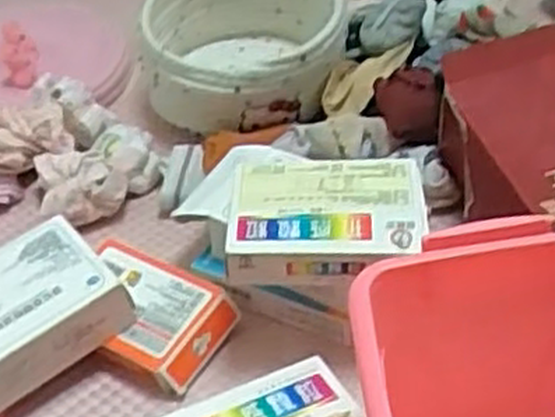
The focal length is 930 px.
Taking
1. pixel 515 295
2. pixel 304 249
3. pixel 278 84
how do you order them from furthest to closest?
1. pixel 278 84
2. pixel 304 249
3. pixel 515 295

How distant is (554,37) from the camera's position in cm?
82.8

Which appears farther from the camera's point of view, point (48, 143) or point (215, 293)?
point (48, 143)

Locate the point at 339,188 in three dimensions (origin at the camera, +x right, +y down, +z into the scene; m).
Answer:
(0.045, -0.015, 0.677)

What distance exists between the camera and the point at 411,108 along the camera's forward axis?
82.9 centimetres

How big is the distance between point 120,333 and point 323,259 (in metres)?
0.171

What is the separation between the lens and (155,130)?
90.6cm

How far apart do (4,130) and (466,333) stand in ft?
1.539

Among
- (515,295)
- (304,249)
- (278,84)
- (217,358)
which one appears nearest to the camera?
(515,295)

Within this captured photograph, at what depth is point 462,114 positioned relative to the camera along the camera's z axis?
73.1cm

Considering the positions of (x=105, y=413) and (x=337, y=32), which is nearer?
(x=105, y=413)

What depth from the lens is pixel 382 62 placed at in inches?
35.06

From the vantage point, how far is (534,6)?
1005mm

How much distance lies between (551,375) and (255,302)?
243 millimetres

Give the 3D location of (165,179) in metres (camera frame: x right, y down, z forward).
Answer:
(-0.099, -0.025, 0.835)

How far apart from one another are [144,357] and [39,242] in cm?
12.1

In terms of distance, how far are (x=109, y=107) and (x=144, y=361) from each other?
340 millimetres

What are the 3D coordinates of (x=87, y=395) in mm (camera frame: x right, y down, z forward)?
(-141, 138, 695)

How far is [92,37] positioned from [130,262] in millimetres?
352

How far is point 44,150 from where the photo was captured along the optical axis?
850 mm

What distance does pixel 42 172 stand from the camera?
0.846m

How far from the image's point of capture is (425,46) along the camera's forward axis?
89.7 cm

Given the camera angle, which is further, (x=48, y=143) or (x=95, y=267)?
(x=48, y=143)
